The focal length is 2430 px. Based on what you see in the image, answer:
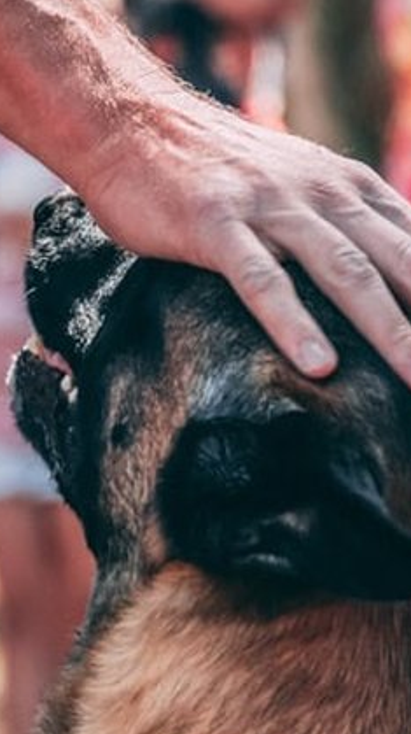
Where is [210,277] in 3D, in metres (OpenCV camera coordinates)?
(0.01, -0.10, 2.63)

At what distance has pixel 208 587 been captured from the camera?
260 cm

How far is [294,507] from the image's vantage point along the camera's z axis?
2.41 metres

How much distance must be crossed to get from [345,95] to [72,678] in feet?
36.0

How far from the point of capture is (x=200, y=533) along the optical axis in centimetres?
254

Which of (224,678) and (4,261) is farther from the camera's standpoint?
(4,261)

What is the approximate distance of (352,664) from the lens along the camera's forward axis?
2570 mm

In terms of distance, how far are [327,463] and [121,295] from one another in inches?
17.6

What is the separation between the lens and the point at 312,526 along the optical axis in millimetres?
2374

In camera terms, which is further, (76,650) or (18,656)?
(18,656)

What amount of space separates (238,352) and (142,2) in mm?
3177

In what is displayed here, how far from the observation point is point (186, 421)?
2607 millimetres

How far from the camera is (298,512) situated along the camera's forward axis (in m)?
2.40

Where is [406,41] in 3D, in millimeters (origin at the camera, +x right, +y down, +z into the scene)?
(461, -745, 5531)

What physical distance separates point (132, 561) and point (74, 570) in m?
3.19

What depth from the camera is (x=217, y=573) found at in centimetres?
256

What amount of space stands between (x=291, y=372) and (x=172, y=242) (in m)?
0.19

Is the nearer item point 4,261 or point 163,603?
point 163,603

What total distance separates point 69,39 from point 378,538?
27.5 inches

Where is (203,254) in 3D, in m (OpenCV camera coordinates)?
(0.00, -0.12, 2.54)

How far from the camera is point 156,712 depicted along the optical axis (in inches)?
103
